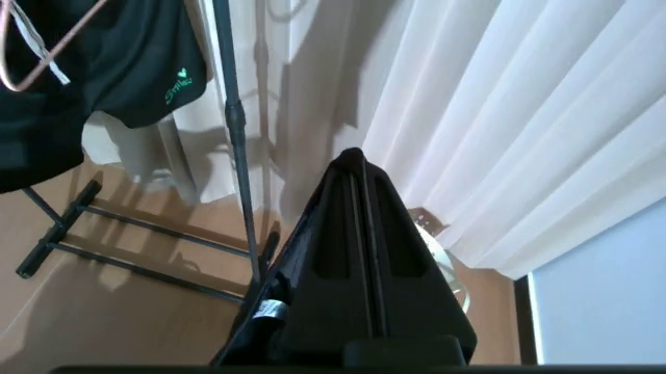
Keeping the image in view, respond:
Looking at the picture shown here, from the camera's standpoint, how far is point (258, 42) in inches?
31.24

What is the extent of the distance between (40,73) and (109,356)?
2.858 feet

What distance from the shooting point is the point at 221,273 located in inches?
47.76

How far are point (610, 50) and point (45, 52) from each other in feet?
3.116

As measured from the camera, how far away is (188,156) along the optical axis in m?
1.102

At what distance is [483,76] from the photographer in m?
0.696

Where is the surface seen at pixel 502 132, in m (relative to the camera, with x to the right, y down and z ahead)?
(0.410, -0.134, 0.804)

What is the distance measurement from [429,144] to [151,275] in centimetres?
101.8

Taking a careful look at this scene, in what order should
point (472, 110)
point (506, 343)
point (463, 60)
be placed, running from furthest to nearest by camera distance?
1. point (506, 343)
2. point (472, 110)
3. point (463, 60)

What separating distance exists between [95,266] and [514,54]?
1.394 meters

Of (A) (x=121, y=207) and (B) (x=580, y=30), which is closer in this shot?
(B) (x=580, y=30)

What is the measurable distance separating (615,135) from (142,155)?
1401mm

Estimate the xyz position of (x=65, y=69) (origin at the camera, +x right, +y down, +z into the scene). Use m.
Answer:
(-0.453, -0.204, 0.570)

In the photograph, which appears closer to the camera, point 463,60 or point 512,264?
point 463,60

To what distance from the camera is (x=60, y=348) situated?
1.018 metres

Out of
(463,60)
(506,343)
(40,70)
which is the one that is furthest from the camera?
(506,343)

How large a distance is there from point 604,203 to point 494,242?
349mm

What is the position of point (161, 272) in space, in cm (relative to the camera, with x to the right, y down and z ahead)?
(-59.5, 29.8, 118.5)

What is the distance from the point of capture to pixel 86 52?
58.5cm

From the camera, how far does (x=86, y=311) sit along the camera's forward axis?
1085 mm

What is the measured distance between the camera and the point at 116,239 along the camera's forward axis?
1.230m

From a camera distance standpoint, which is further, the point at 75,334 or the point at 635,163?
the point at 75,334

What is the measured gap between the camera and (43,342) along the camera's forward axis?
1.021m
